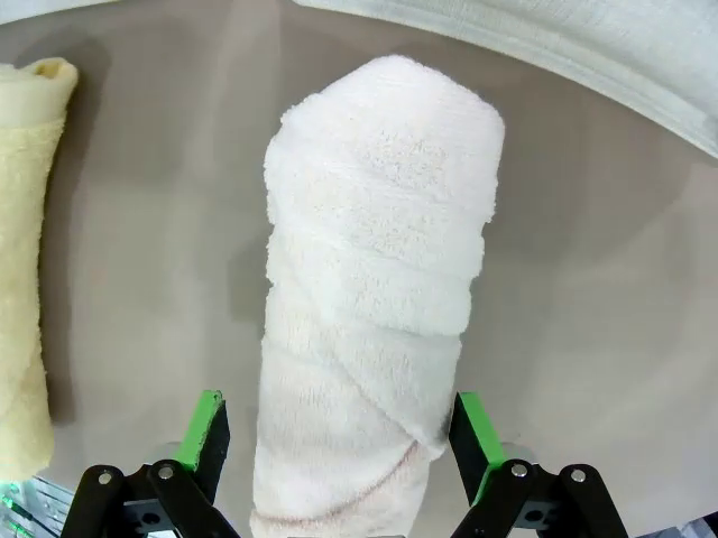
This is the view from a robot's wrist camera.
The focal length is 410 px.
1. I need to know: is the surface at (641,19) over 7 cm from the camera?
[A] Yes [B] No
[A] Yes
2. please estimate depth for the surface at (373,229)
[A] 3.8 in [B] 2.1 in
[A] 3.8 in
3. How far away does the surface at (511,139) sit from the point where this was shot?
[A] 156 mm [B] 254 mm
[A] 156 mm
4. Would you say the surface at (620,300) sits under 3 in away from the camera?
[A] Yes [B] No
[B] No
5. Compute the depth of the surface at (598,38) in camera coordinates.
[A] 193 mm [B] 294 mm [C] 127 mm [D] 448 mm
[C] 127 mm
